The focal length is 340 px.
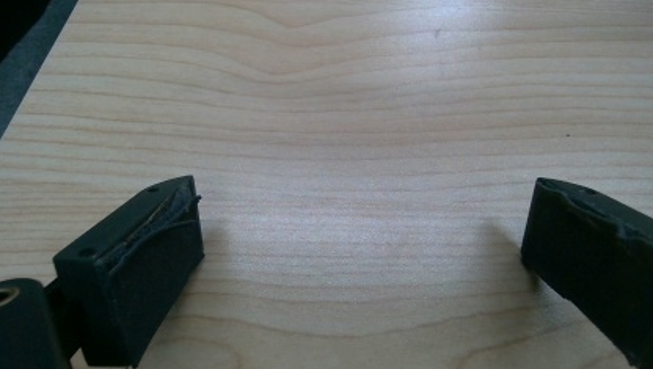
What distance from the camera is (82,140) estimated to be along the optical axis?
0.115 metres

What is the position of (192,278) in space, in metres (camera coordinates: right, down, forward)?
(-0.038, 0.027, 0.096)

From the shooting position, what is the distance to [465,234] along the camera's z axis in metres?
0.100

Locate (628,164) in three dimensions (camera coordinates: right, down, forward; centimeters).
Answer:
(9.7, -0.7, 10.8)

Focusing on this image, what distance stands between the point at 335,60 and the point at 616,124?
0.099 meters

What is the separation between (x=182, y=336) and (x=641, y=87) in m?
0.171

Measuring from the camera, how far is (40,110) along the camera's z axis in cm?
12.0

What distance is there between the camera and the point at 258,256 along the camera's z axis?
0.098 meters

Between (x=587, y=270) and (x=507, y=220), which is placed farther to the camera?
(x=507, y=220)

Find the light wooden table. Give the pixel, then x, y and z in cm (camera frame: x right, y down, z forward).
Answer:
(347,115), at (0.7, -2.4, 11.7)

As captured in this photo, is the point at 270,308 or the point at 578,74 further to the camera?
the point at 578,74

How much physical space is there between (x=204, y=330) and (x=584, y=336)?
0.098 m

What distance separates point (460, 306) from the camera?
92mm

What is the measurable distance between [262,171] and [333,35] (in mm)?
63

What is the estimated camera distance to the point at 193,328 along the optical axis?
0.091 metres

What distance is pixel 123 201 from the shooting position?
0.105m

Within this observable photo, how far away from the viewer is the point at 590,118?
11.6 centimetres

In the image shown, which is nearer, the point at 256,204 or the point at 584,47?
the point at 256,204
